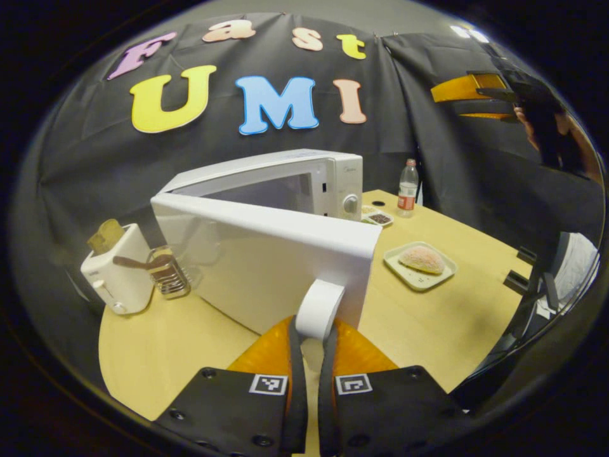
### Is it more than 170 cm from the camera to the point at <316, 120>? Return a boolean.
false

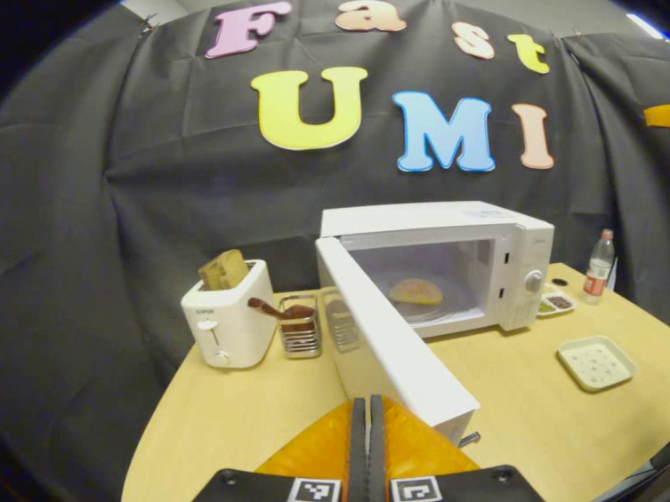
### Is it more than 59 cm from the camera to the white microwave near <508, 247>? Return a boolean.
false

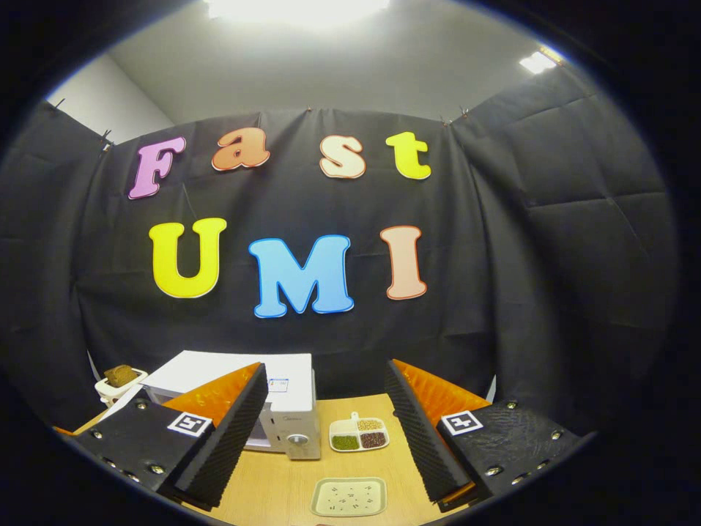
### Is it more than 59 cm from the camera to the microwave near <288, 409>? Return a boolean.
false

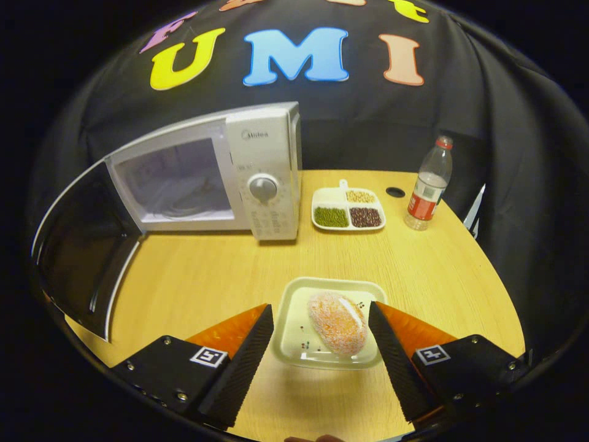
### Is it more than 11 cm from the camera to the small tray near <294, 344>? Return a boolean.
true

